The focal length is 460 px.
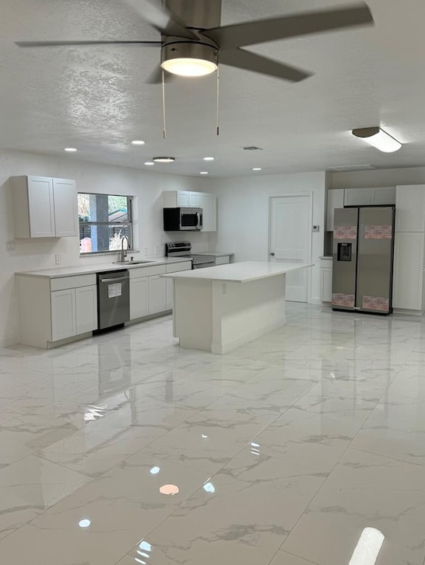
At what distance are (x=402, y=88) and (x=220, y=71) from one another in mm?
1272

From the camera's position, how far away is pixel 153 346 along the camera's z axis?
218 inches

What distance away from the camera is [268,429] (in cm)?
330

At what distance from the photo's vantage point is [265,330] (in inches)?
245

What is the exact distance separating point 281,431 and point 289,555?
3.98ft

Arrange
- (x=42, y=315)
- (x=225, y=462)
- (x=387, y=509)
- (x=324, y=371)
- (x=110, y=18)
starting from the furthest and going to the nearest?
(x=42, y=315), (x=324, y=371), (x=225, y=462), (x=387, y=509), (x=110, y=18)

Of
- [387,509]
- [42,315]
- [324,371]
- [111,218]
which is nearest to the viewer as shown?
[387,509]

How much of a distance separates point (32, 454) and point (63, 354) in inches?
92.1

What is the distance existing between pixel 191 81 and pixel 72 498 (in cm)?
252

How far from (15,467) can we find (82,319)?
9.98 feet

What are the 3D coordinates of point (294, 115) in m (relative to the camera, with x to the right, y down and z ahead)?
(0.68, -1.40, 3.77)

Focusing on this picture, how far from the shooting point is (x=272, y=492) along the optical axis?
255 centimetres

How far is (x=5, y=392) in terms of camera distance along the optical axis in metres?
4.01

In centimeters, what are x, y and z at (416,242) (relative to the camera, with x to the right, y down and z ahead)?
(320, -62, 714)

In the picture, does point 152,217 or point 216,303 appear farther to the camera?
point 152,217

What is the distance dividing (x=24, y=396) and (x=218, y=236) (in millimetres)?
6029

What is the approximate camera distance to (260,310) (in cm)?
612

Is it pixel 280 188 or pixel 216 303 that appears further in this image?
pixel 280 188

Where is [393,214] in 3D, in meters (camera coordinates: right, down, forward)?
(2.82, -1.06, 7.11)

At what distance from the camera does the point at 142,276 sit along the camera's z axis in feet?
21.9

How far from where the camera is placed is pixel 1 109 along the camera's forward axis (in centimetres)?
353

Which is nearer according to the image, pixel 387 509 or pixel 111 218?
pixel 387 509

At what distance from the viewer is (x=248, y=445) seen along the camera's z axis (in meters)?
3.06
